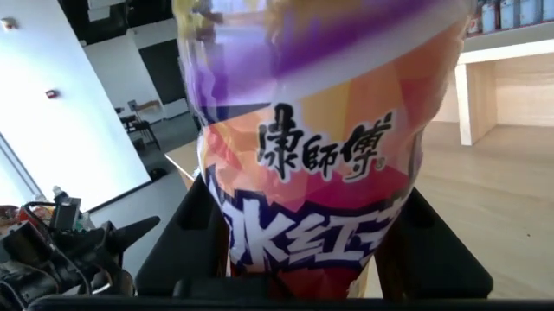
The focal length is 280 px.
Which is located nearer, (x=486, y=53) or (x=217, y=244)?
(x=217, y=244)

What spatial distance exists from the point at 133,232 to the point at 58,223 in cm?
10.5

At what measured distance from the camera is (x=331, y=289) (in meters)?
0.080

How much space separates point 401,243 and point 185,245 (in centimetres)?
5.9

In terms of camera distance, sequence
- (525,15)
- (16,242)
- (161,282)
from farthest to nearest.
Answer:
1. (525,15)
2. (16,242)
3. (161,282)

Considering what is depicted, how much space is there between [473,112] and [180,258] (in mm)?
509

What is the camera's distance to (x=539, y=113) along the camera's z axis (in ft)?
1.354

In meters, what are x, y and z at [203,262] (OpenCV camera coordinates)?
(-0.018, 0.027, 0.072)

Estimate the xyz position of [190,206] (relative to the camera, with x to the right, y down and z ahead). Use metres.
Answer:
(-0.027, 0.016, 0.088)

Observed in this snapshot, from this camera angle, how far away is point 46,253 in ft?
1.348

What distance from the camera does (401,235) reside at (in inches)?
3.10

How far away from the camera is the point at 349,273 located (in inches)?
3.10

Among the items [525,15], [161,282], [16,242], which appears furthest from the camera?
[525,15]

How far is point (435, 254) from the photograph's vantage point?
0.239 feet

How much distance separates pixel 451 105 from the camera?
52.7 centimetres

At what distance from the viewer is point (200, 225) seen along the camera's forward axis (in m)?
0.084

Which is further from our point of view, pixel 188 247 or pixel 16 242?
pixel 16 242

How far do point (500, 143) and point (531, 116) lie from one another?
0.070 meters

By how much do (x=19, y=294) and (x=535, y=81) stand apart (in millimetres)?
783

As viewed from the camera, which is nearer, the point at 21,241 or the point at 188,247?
the point at 188,247

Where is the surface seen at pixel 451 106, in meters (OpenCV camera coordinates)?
(0.330, -0.095, 0.528)

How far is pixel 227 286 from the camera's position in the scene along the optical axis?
6.2 centimetres

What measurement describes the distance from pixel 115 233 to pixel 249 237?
0.477m
